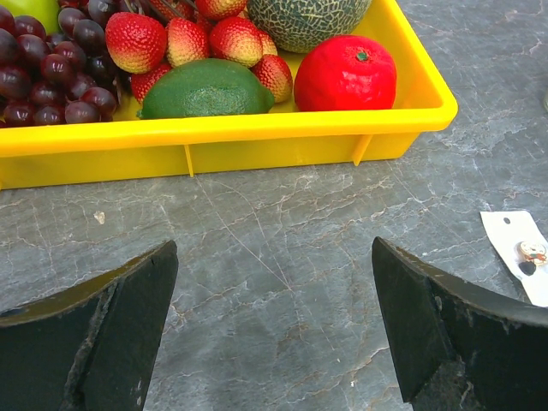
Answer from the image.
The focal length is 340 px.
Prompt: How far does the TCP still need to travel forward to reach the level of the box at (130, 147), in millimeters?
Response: 72 mm.

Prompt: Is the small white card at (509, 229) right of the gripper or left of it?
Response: I'm going with right.

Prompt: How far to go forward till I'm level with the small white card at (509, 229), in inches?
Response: Close to 2.8 in.

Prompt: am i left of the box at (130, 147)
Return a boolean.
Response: false

